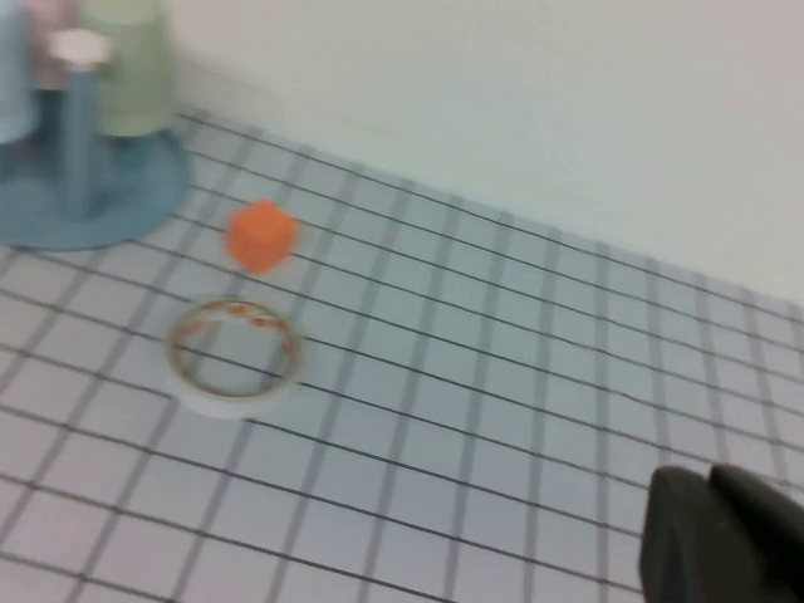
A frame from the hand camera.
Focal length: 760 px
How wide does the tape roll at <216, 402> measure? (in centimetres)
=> 9.1 cm
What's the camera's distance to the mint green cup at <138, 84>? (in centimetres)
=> 52.8 cm
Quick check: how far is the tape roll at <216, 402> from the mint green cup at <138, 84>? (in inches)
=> 9.0 in
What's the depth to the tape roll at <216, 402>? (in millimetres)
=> 476 mm
